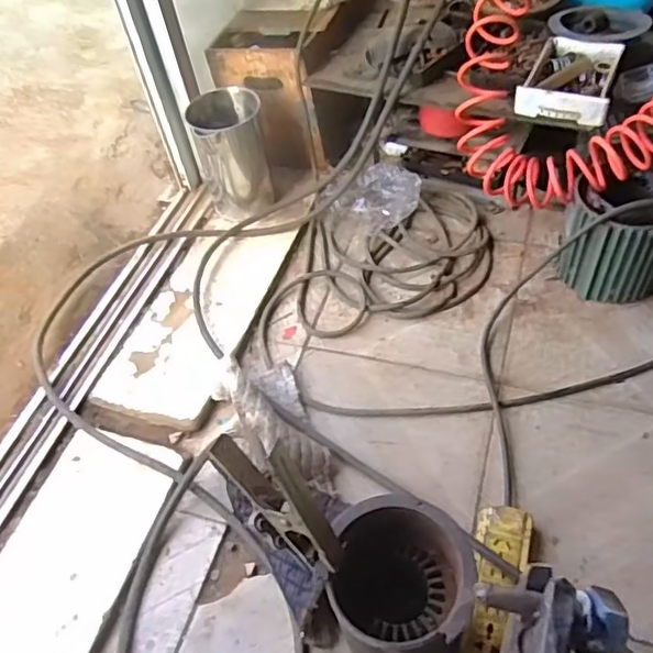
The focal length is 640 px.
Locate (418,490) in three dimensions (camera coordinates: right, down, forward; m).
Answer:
(0.120, 0.216, 0.835)

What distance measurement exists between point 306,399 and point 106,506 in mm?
308

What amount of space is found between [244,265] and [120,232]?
0.834ft

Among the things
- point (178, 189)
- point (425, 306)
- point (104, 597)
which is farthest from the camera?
point (178, 189)

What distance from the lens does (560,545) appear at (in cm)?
77.7

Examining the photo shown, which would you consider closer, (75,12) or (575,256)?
(575,256)

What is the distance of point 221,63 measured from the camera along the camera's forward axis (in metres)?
1.14

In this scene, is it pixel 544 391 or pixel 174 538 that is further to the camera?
pixel 544 391

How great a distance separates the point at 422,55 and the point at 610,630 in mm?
1002

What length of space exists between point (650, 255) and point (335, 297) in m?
0.48

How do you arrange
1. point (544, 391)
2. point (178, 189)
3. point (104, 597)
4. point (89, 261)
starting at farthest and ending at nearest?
point (178, 189), point (89, 261), point (544, 391), point (104, 597)

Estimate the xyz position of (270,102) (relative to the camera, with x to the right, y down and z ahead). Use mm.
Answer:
(-101, -407, 1159)

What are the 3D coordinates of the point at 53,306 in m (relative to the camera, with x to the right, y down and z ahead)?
(-0.460, -0.034, 1.072)

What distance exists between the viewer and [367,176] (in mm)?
1186

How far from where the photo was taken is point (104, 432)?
0.92m

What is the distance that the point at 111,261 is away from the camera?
1.15 m

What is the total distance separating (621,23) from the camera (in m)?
1.07

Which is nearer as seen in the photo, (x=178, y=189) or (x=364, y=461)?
(x=364, y=461)

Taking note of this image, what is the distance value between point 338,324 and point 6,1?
142.9 cm

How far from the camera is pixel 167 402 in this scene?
951 mm

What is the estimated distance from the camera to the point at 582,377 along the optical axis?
92.5 cm

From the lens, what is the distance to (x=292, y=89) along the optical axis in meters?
1.12

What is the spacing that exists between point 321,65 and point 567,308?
0.59 meters
